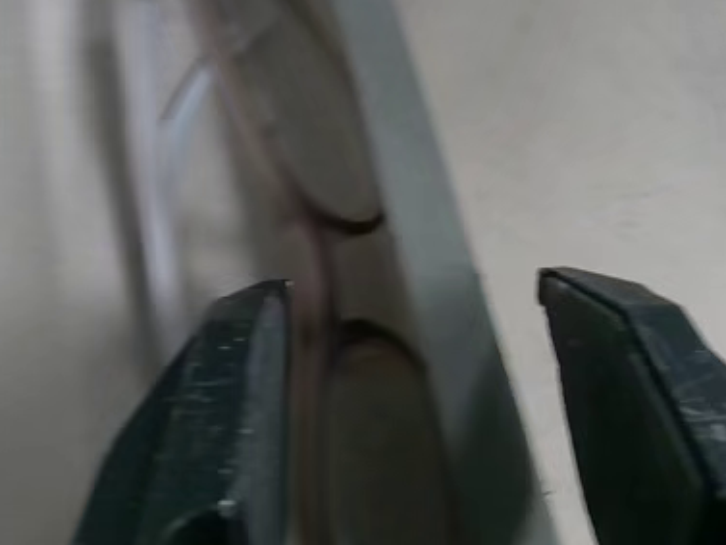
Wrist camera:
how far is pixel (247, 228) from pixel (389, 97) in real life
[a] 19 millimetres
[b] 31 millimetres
b
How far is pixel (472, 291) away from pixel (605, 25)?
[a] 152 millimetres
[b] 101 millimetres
b
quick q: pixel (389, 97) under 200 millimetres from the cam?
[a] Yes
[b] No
a
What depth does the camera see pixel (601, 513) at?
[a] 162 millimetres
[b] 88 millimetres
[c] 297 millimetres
b
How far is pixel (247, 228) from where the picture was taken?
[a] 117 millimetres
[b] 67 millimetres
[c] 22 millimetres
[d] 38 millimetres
a
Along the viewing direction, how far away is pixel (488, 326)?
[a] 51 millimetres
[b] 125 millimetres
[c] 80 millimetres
c
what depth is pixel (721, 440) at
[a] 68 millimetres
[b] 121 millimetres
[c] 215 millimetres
a
